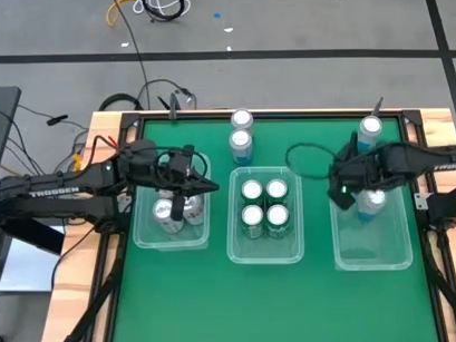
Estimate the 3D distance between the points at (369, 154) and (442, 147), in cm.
12.9
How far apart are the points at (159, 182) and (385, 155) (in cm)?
49.1
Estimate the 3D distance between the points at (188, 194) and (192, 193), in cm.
2.6
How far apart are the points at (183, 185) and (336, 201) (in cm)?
35.1
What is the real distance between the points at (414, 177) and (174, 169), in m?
0.49
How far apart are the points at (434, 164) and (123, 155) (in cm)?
60.3
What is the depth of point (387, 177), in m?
0.66
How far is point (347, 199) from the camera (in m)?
0.81
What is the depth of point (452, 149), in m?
0.65
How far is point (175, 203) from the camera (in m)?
0.78
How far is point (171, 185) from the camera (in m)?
0.82
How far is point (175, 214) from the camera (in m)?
0.79
